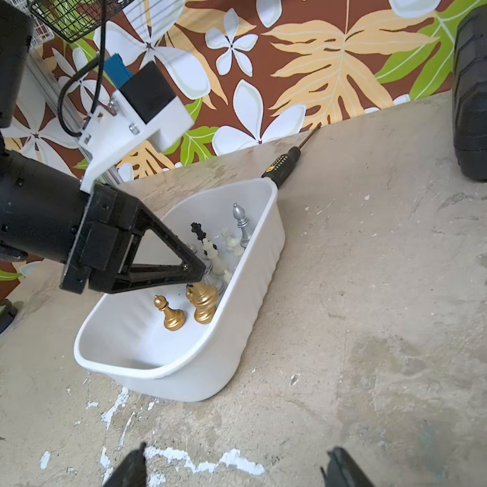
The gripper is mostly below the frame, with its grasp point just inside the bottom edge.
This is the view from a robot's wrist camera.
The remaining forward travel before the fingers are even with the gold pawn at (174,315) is 23.6 centimeters.
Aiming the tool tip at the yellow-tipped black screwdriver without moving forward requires 6.6 centimeters right and 2.1 centimeters up.
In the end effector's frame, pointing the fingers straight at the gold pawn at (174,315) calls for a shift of 6.8 centimeters left and 9.7 centimeters down.
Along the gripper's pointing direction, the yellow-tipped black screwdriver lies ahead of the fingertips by 42.6 centimeters.
